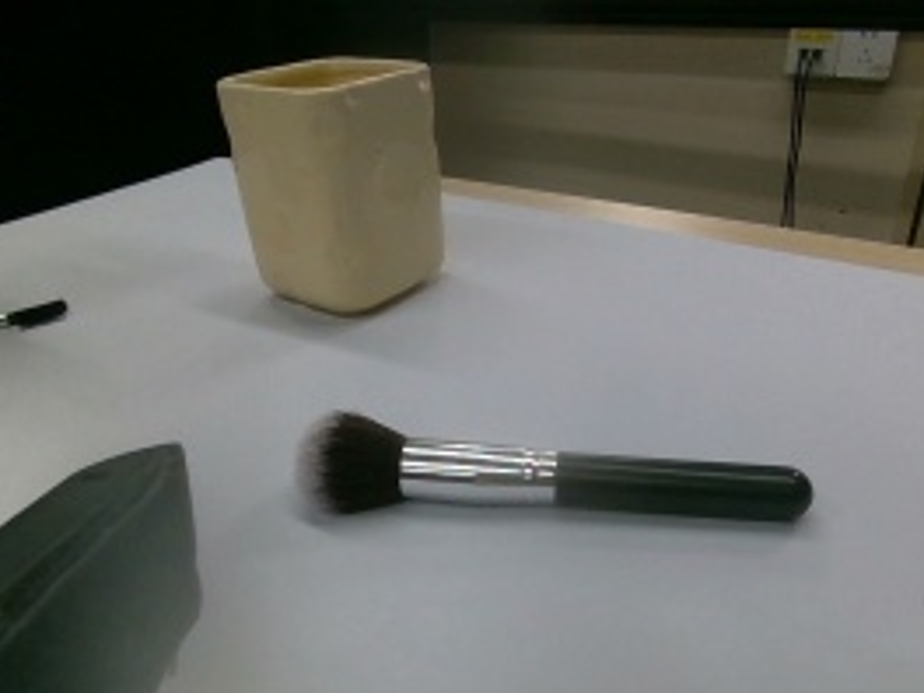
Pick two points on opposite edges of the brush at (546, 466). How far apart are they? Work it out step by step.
True size: about 15.7 cm
Endpoints: (302, 462), (796, 471)
Size in the image = sqrt((796 - 302)^2 + (471 - 462)^2) = 494 px
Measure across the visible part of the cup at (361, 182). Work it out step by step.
True size: about 9.6 cm
Endpoints: (243, 200), (437, 172)
Size in the image = sqrt((437 - 243)^2 + (200 - 172)^2) = 196 px
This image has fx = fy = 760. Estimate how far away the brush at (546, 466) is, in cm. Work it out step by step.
Depth = focal length * true size / size in the image = 760 * 15.7 / 494 = 24.2 cm
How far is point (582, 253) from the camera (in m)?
0.437
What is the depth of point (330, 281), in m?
0.369
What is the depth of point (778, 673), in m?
0.192
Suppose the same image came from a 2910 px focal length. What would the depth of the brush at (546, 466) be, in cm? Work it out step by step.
Depth = focal length * true size / size in the image = 2910 * 15.7 / 494 = 92.5 cm
